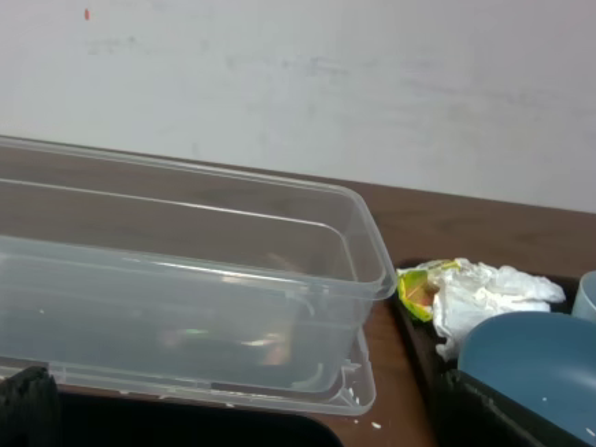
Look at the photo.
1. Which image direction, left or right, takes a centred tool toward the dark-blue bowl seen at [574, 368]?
right
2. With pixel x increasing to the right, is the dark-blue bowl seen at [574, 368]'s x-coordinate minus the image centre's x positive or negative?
positive
